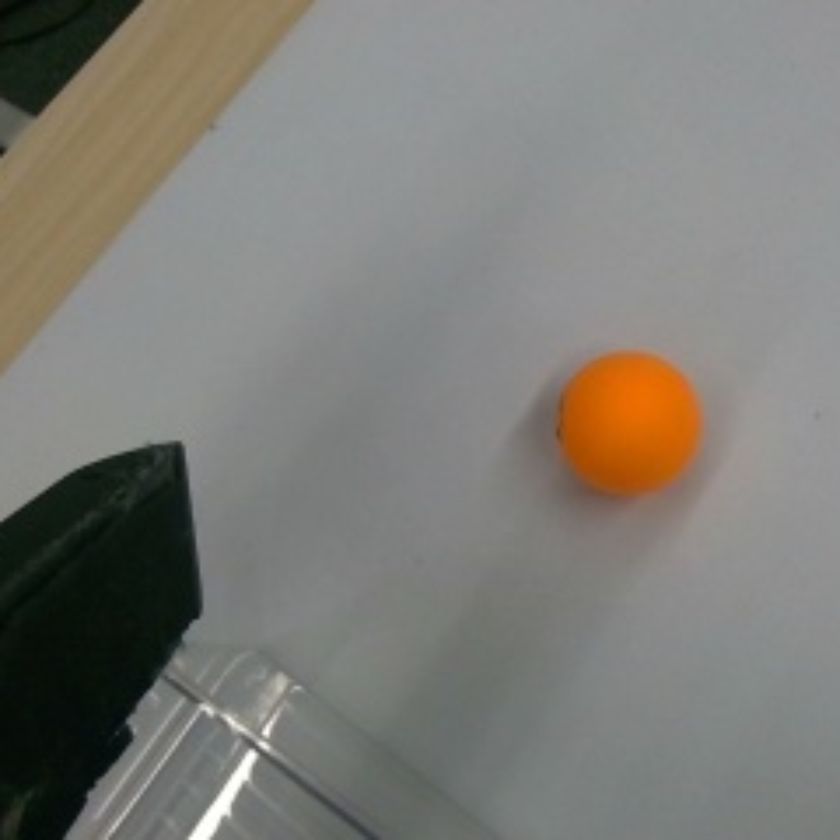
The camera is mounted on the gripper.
| range to the orange ball | 20 cm |
| object width the orange ball | 4 cm |
